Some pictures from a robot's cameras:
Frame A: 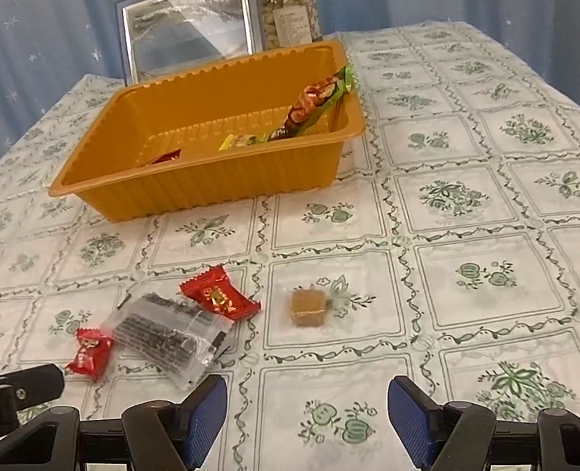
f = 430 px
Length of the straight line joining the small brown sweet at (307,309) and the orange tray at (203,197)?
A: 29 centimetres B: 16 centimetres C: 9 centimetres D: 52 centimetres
B
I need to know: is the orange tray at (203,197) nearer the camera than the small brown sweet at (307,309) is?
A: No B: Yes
A
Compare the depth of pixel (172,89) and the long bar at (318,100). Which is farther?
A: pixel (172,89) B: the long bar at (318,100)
A
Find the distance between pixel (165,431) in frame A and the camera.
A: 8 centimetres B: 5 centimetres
A
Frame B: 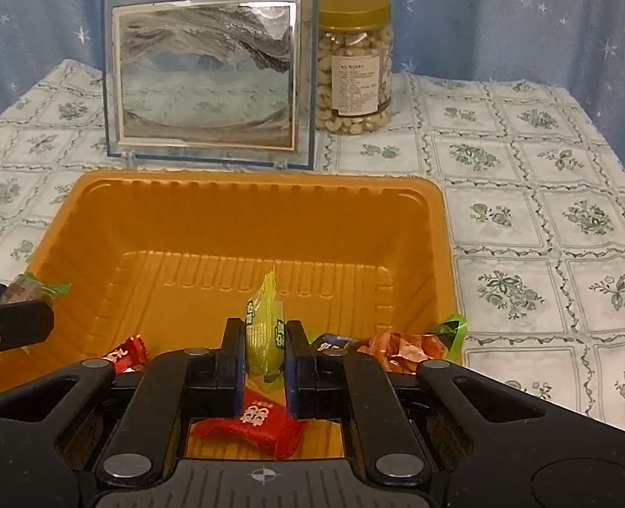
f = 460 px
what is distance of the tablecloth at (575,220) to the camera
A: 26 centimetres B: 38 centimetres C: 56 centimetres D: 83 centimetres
B
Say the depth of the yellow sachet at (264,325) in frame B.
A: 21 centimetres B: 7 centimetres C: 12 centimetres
C
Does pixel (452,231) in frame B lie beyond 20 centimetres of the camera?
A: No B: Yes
B
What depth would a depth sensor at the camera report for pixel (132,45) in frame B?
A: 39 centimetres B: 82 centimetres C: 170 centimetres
A
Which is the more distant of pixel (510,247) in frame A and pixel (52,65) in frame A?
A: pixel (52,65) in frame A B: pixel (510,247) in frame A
A
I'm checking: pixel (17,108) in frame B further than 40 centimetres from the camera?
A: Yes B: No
A
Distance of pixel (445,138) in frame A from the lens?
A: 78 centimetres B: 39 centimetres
B
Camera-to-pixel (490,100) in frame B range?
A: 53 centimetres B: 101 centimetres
A
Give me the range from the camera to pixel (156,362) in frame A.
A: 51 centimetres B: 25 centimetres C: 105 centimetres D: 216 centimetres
B
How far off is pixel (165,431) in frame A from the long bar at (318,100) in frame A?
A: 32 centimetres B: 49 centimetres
A
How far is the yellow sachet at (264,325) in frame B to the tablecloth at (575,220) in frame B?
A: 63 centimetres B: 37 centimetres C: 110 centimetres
B
